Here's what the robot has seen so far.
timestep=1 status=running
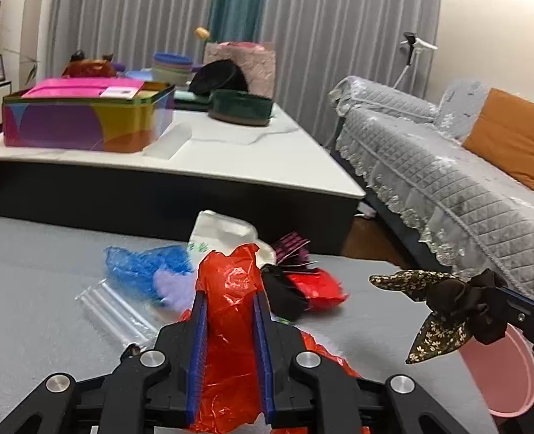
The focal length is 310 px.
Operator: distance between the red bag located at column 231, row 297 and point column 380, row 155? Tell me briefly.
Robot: Roughly 51.1 in in a straight line.
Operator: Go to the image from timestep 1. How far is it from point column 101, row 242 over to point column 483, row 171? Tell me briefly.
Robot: Close to 44.9 in.
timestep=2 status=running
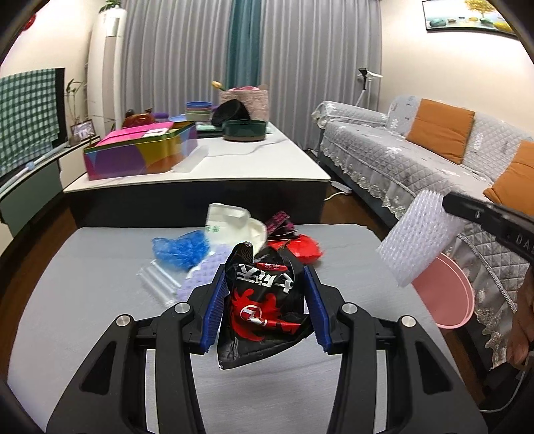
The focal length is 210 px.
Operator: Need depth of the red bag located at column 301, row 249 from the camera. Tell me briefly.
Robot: Approximately 11.6 in.
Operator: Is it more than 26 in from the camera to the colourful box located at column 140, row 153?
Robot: No.
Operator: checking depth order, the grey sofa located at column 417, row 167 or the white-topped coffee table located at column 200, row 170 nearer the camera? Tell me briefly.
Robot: the white-topped coffee table
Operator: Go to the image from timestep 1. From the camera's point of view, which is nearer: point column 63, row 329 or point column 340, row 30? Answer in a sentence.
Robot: That's point column 63, row 329.
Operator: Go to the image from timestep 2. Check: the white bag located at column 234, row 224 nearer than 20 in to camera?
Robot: Yes.
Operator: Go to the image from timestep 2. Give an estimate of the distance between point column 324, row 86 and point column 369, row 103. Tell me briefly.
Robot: Close to 22.4 in.
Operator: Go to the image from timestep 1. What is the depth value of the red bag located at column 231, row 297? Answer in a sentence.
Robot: The depth is 4.3 in.
